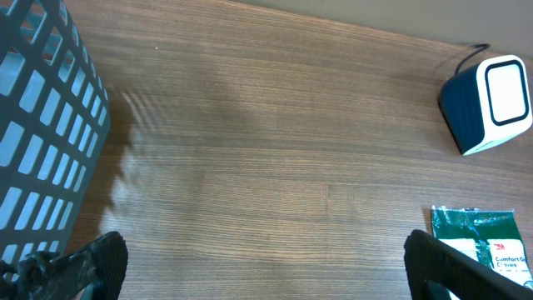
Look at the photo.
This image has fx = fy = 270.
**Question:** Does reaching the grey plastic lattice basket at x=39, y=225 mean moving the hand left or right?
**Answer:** left

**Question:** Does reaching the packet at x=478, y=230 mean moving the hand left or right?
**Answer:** right

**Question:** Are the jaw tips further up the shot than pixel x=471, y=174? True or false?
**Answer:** False.

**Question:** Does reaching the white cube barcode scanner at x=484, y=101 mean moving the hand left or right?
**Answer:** right

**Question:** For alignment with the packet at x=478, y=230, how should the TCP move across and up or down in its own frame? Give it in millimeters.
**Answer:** It's 292 mm right and 190 mm down.

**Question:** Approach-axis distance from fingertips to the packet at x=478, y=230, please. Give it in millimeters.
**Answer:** That'd be 214 mm.

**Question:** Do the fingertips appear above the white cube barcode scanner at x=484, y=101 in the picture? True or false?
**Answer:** False.

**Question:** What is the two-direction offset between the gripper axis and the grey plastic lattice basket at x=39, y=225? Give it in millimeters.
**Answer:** You'd move 194 mm left and 86 mm down.

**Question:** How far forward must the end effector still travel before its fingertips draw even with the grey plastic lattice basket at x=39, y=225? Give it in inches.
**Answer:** 4 in along the approach axis.

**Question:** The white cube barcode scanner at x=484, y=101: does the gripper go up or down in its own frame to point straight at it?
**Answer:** Shift down.

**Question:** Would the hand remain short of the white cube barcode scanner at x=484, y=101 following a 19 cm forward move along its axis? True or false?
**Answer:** True

